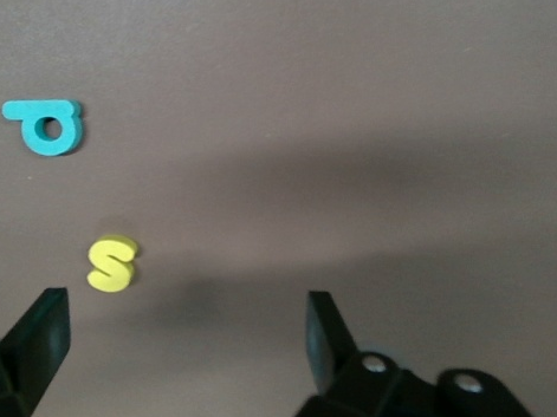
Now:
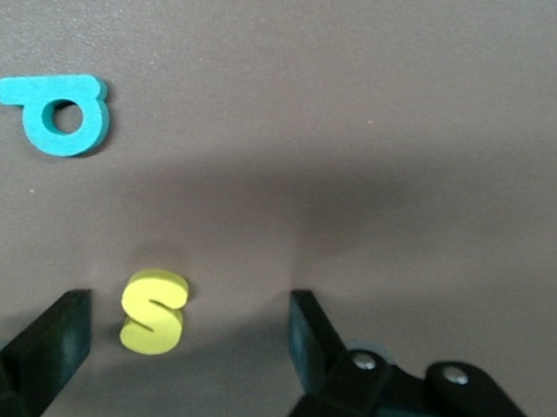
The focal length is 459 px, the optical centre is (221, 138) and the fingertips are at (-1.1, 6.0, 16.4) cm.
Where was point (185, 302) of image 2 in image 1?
[133, 257]
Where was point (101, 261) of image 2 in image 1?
[76, 228]
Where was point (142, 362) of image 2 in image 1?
[105, 297]
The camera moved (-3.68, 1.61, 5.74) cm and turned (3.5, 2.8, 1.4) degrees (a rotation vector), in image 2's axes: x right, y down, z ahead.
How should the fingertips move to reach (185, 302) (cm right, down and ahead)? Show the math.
Match in image 1: (133, 257)
Lens distortion: small
Corrected for the turn = (133, 257) rotated by (-3.5, -2.8, -1.4) degrees = (111, 291)
Shift in x = 111 - 185 = -74 px
Pixels from centre = 111 - 221 = -110 px
Depth = (focal length · move right - pixels from centre · move ahead) / shift = (459 · (-3.68) - (-110) · 5.74) / (-74) = (-1689.12 - (-631.4)) / (-74) = -1057.72 / (-74) = 14.3 cm
Right of the camera = (x - centre x) · depth / focal length = (185 - 221) · 14.3 / 459 = -1.1 cm
Down from the camera = (y - centre y) · depth / focal length = (302 - 138) · 14.3 / 459 = 5.1 cm
From the fingertips = (right, down, depth) - fingertips = (-1.1, 5.1, 14.3) - (-1.1, 6.0, 16.4) = (0.0, -0.9, -2.1) cm
Would the fingertips close on that exact spot? maybe
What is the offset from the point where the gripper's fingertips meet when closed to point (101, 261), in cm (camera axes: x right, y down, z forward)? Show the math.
Match in image 1: (76, 228)
Lens distortion: small
Corrected for the turn = (76, 228) rotated by (-3.5, -2.8, -1.4) degrees = (51, 263)
Shift in x = 51 - 101 = -50 px
Pixels from centre = 51 - 221 = -170 px
Depth = (focal length · move right - pixels from centre · move ahead) / shift = (459 · (-3.68) - (-170) · 5.74) / (-50) = (-1689.12 - (-975.8)) / (-50) = -713.32 / (-50) = 14.3 cm
Right of the camera = (x - centre x) · depth / focal length = (101 - 221) · 14.3 / 459 = -3.7 cm
Down from the camera = (y - centre y) · depth / focal length = (261 - 138) · 14.3 / 459 = 3.8 cm
From the fingertips = (right, down, depth) - fingertips = (-3.7, 3.8, 14.3) - (-1.1, 6.0, 16.4) = (-2.6, -2.2, -2.1) cm
Would the fingertips close on that exact spot? no
